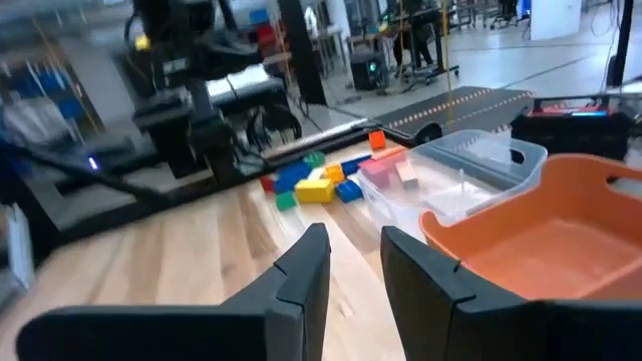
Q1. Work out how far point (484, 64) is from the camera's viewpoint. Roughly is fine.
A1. Approximately 467 centimeters.

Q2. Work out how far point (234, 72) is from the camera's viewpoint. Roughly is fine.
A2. Approximately 46 centimeters.

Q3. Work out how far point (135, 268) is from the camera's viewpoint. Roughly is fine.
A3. Approximately 50 centimeters.

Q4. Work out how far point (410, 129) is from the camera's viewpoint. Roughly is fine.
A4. Approximately 71 centimeters.

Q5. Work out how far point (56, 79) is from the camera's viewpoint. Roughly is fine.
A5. Approximately 302 centimeters.

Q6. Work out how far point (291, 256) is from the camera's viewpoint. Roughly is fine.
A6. Approximately 8 centimeters.

